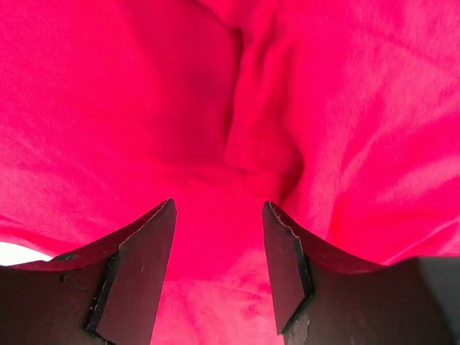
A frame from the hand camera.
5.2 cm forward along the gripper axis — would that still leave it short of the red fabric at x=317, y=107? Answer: no
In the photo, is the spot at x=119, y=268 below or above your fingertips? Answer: below
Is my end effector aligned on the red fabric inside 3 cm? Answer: no
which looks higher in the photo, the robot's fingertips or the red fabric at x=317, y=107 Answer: the red fabric at x=317, y=107
